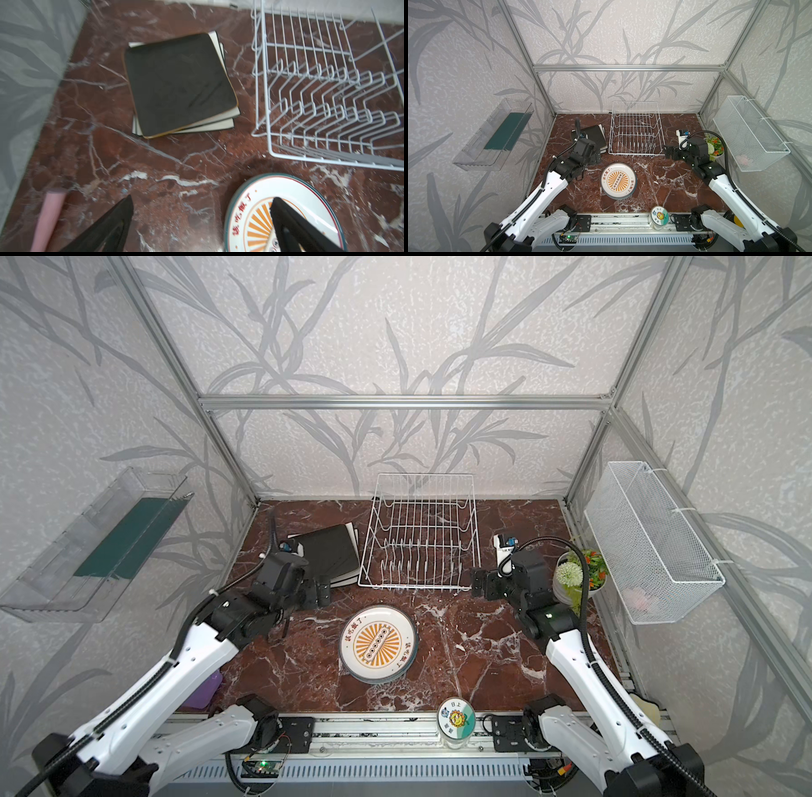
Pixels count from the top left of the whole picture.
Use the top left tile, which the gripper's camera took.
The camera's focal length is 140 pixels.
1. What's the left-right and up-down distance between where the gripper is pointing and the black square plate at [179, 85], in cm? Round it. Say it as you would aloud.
four centimetres to the left / two centimetres up
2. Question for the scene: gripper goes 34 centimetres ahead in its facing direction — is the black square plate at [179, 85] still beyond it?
no
